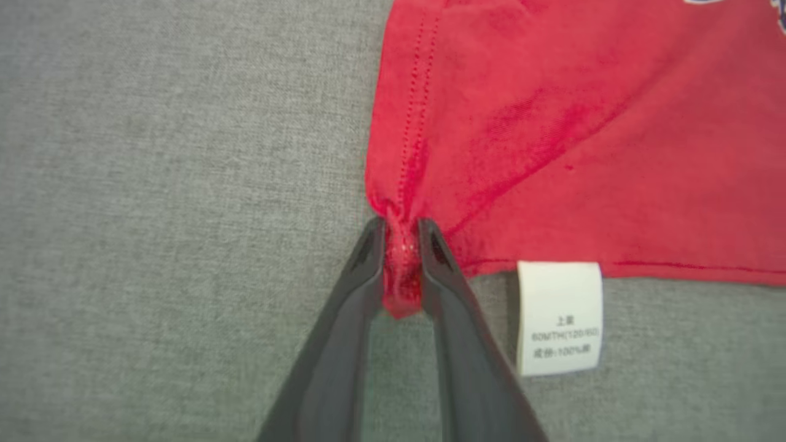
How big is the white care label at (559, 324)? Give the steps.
Physical size ≈ 3.4 cm
Endpoints: (559, 374), (560, 262)
Apparent size = √((560 − 559)² + (374 − 262)²) = 112 px
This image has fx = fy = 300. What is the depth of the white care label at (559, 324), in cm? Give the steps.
Distance from the camera = focal length × physical size ÷ apparent size = 300 × 3.4 ÷ 112 = 9.1 cm
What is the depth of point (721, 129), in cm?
11.3
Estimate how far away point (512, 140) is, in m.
0.109
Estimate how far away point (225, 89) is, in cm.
10.8
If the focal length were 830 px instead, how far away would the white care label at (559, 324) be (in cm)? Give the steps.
Distance from the camera = focal length × physical size ÷ apparent size = 830 × 3.4 ÷ 112 = 25.2 cm
